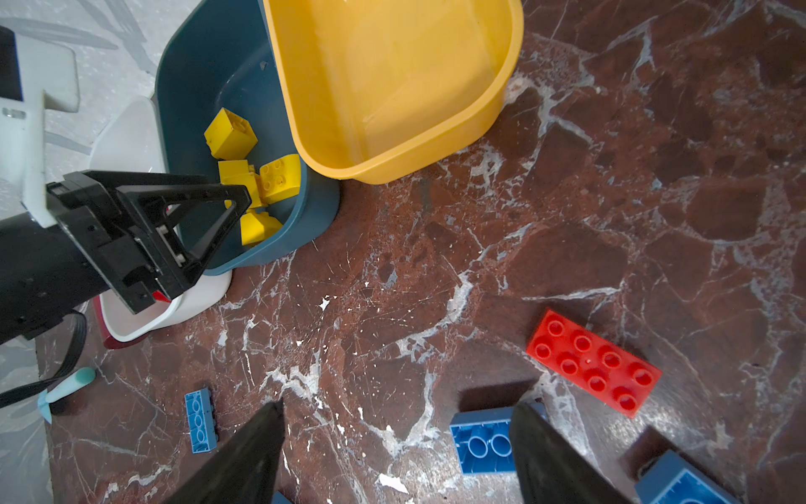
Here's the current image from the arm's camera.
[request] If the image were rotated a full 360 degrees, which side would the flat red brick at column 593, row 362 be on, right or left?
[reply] right
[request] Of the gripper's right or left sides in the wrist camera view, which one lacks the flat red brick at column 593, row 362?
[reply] left
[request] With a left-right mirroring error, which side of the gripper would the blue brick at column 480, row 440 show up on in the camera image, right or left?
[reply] left
